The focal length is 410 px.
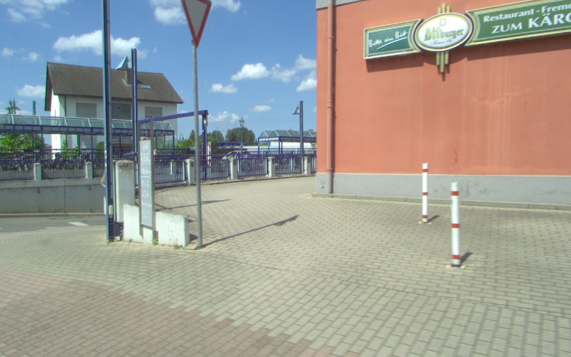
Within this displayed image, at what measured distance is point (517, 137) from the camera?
7.62 meters

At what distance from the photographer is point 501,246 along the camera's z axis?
5.46 m

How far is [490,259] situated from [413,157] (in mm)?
3640

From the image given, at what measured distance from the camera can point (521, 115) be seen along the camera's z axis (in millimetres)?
7559

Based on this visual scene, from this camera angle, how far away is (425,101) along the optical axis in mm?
8279

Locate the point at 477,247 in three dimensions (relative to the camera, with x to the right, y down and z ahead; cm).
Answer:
(245, 85, 548)

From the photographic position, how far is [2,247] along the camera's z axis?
26.7 feet

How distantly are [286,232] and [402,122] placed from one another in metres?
3.61

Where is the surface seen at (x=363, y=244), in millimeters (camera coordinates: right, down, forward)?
(1074, 888, 5811)

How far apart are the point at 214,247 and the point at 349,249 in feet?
6.24

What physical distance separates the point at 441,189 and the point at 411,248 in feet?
9.83

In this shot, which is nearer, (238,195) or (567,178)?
(567,178)

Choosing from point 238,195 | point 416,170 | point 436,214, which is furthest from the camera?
point 238,195

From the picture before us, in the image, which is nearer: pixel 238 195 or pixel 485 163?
pixel 485 163

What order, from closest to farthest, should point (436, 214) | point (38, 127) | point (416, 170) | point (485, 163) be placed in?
point (436, 214), point (485, 163), point (416, 170), point (38, 127)

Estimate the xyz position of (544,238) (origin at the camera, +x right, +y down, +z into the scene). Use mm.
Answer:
(3411, 766, 5746)

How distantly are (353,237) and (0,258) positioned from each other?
6.08m

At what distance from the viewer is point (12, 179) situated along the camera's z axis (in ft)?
63.1

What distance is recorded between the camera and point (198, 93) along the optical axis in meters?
5.71

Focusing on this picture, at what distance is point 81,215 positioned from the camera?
21.1 m

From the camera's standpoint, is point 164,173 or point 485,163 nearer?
point 485,163

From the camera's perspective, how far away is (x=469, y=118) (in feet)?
26.0

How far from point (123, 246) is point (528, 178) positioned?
23.5 ft
